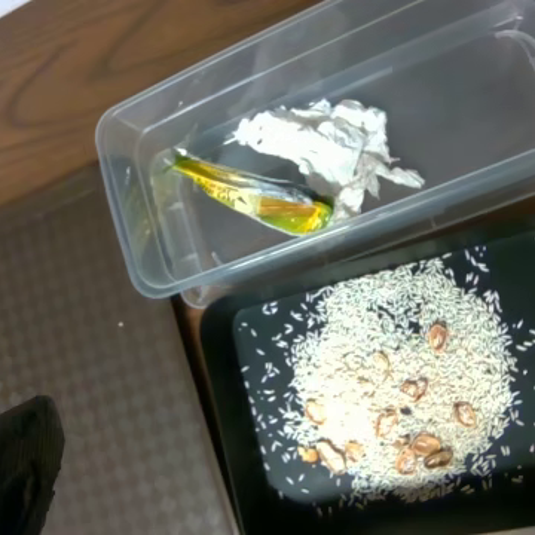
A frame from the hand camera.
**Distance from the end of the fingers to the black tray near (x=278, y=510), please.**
Something like 0.313 m.

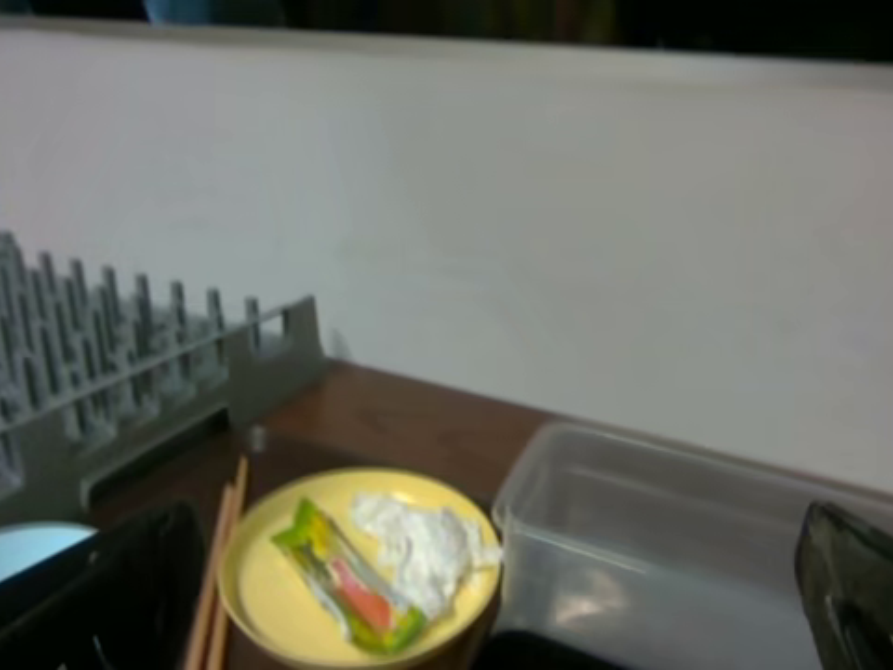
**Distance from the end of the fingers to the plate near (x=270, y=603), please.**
Something like 0.348 m.

